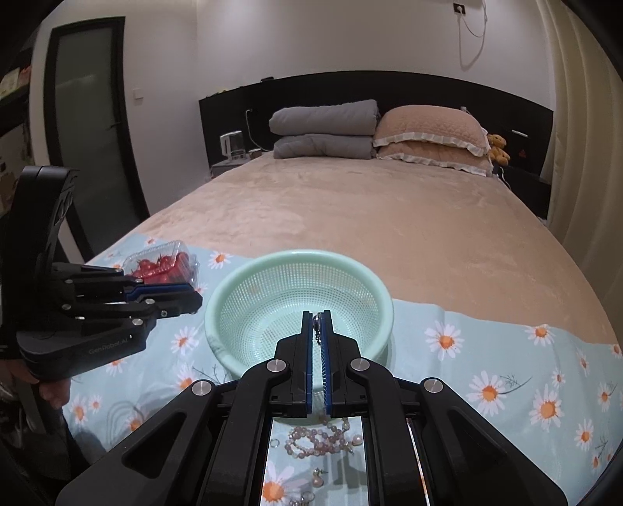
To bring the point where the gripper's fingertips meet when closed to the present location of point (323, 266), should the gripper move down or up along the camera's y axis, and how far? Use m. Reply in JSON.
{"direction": "up", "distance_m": 0.026}

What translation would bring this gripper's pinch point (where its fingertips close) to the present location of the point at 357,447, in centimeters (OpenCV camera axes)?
(4.7, 15.7, 5.8)

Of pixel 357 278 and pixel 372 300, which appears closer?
pixel 372 300

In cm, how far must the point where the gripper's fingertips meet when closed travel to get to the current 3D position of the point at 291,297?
23.6

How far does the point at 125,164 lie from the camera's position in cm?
131.8

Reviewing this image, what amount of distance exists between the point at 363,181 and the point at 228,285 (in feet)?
2.314

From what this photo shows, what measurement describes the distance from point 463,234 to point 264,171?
0.922 metres

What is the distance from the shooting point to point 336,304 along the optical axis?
34.8cm

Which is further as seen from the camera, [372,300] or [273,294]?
[273,294]

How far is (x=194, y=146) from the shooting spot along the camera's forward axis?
1.950 m

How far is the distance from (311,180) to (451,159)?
813 millimetres

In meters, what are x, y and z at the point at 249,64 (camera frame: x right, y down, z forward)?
(-0.520, -1.666, 1.498)

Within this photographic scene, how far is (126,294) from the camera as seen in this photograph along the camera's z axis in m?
0.140

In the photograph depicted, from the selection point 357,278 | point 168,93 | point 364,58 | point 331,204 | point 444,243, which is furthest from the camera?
point 168,93

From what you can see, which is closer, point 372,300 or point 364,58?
point 372,300

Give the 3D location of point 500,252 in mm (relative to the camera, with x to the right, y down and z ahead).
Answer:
(430, -15, 418)

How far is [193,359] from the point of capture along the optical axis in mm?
278

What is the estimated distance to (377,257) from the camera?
442 mm

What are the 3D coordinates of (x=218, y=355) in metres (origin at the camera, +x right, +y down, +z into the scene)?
(-0.087, 0.091, 0.202)

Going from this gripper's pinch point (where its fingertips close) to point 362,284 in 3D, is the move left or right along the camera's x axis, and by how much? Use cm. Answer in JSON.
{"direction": "right", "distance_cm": 6.5}

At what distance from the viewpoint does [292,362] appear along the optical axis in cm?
8.6

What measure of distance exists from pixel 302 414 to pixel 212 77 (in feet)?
8.411

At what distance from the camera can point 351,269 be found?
1.029ft

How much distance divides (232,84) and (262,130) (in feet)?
1.938

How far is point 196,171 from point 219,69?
1050 millimetres

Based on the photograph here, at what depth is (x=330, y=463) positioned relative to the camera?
173 mm

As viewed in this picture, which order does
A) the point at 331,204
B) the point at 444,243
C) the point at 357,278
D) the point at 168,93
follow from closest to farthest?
the point at 357,278 < the point at 444,243 < the point at 331,204 < the point at 168,93
